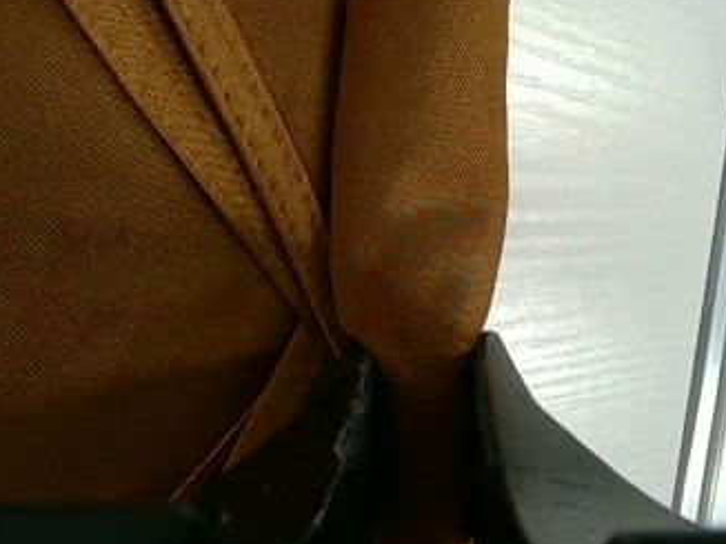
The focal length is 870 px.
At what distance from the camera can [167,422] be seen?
0.13 meters

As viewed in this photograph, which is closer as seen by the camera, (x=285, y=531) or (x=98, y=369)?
(x=285, y=531)

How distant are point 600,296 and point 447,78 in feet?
0.30

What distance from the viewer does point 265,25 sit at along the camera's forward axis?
0.427 feet

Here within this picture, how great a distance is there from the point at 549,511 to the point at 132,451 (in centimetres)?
7.1

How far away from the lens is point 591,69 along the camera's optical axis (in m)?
0.19

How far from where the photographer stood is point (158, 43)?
0.390ft

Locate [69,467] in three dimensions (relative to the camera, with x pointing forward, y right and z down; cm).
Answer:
(12.3, -4.0, 2.7)

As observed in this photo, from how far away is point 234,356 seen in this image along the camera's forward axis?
0.14m

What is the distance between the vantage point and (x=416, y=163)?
13.1 cm

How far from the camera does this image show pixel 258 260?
135mm

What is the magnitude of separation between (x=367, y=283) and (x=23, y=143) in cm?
5.2

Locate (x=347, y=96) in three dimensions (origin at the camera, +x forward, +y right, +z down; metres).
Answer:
(0.135, -0.002, -0.027)

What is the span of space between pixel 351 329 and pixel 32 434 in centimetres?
4.7

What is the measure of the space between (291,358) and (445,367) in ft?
0.08

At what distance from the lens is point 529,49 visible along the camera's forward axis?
173 millimetres

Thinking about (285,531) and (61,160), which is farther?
(61,160)

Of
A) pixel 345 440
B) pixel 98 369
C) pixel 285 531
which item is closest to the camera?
pixel 285 531

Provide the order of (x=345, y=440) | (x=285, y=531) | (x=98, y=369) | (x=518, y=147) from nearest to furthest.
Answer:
(x=285, y=531), (x=345, y=440), (x=98, y=369), (x=518, y=147)

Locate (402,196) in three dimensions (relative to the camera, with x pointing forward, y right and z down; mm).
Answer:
(132, 6, -11)

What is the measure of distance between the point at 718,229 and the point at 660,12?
6.8 cm

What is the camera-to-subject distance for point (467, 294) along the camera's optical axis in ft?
0.44

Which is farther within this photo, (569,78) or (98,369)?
(569,78)
